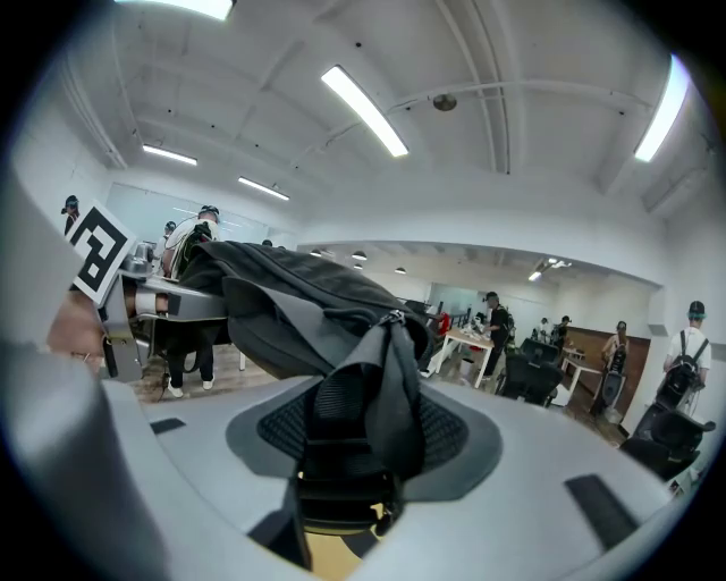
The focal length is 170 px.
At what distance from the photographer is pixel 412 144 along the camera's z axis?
7.431 ft

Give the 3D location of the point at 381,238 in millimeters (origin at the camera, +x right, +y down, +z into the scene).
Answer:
(292, -1035, 3212)

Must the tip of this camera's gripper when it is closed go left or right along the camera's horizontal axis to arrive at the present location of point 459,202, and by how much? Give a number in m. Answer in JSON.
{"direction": "right", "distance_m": 1.498}

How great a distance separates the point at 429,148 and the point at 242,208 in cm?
455.0

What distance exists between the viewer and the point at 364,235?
3.483 m

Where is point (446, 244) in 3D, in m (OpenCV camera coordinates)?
(1.264, -0.760, 2.519)

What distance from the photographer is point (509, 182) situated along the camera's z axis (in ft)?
6.128

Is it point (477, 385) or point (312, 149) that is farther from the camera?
point (312, 149)

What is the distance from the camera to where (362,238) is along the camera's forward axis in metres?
3.509

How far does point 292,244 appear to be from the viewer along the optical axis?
196.96 inches

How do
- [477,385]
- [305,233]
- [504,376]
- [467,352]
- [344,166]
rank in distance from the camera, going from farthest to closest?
[305,233], [467,352], [344,166], [477,385], [504,376]

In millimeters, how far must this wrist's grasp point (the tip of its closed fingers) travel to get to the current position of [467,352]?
5279

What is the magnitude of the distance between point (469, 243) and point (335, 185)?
3765 mm

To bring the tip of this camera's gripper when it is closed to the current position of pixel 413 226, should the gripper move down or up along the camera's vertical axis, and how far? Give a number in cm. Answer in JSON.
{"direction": "up", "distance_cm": 120.8}

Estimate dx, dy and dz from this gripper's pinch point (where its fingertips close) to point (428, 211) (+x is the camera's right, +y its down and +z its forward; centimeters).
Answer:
(106.1, -143.6, 257.3)

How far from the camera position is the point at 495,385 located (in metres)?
2.400

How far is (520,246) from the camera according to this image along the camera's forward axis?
180.7 cm

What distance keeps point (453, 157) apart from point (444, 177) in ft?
1.262

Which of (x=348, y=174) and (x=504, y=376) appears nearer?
(x=504, y=376)

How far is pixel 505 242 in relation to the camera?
193.3 centimetres

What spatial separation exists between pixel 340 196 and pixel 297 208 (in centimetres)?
157.2

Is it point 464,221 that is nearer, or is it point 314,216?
point 464,221

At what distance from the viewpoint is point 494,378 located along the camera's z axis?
104.76 inches

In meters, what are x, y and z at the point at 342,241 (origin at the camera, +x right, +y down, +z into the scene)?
(-0.577, -1.206, 3.904)

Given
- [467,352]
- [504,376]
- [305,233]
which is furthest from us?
[305,233]

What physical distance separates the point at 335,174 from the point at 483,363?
496.2 cm

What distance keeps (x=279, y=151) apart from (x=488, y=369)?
616.0cm
